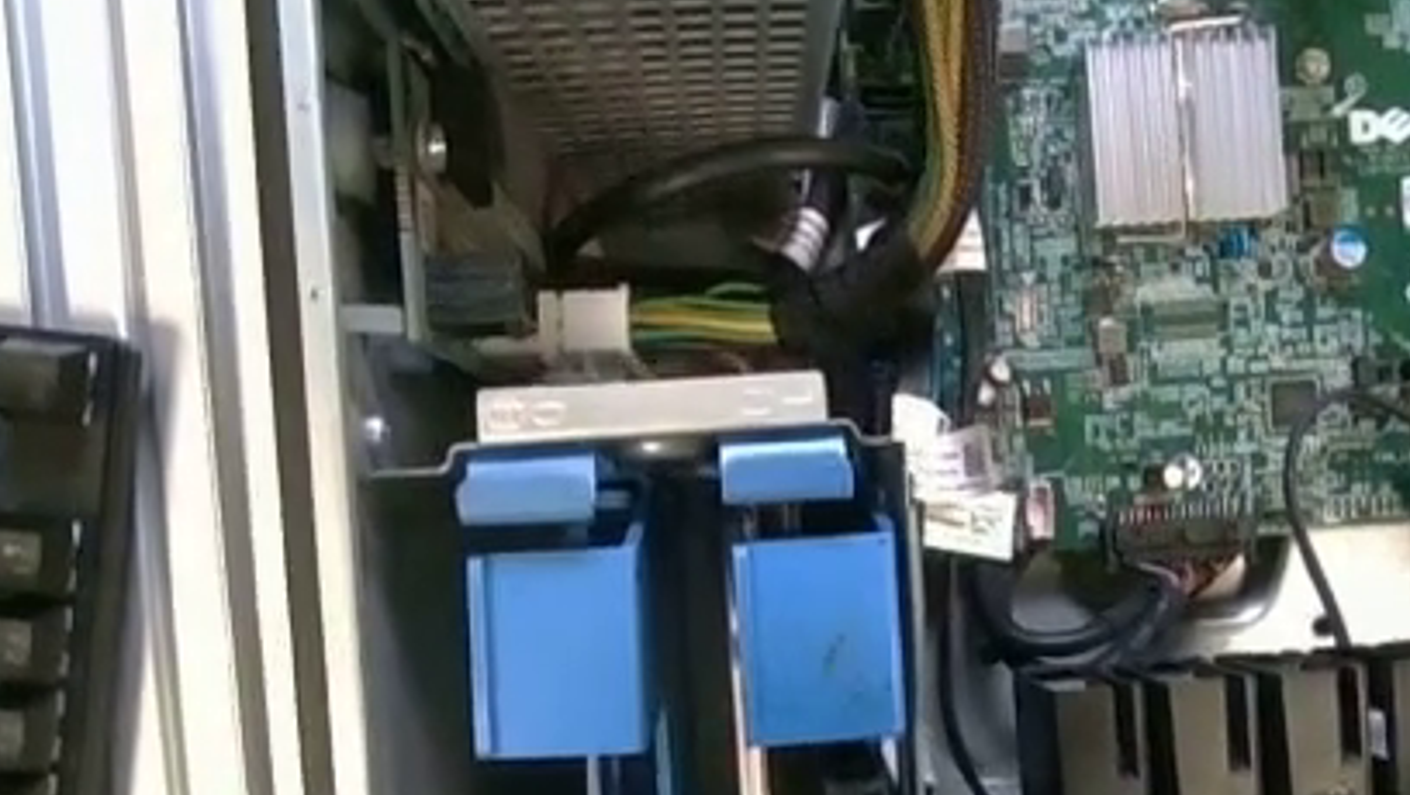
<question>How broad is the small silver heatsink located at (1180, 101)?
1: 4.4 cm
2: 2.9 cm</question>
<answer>1</answer>
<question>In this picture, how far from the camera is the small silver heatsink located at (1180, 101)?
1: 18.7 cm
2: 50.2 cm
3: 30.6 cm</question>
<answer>3</answer>
